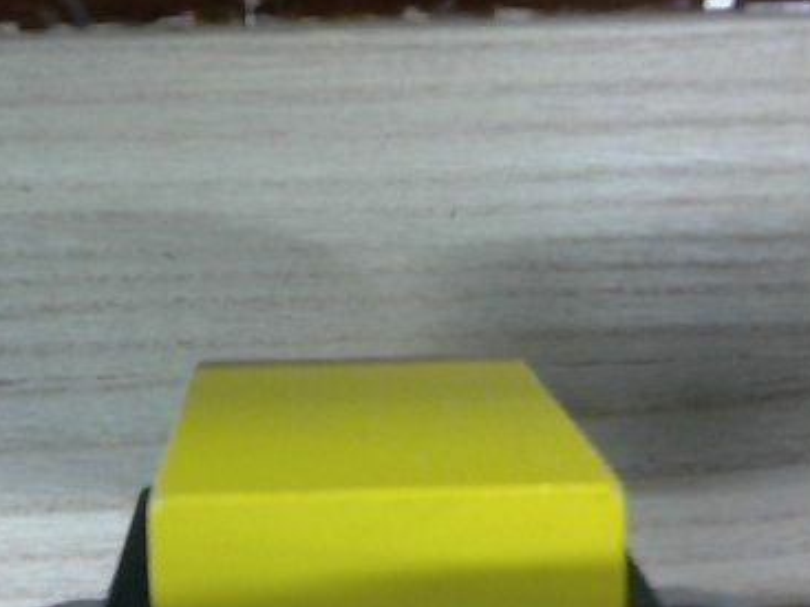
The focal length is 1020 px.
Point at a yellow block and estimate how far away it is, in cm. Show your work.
Pixel: (374, 530)
Edge pixels: (148, 528), (623, 528)
Span in the image = 623 − 148 = 475 px
True span ≈ 5.1 cm
Distance from the camera = focal length × true span / span in the image = 1020 × 5.1 / 475 = 11.0 cm
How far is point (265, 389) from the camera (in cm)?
14.4
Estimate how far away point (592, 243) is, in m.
0.205
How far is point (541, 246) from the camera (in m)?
0.205
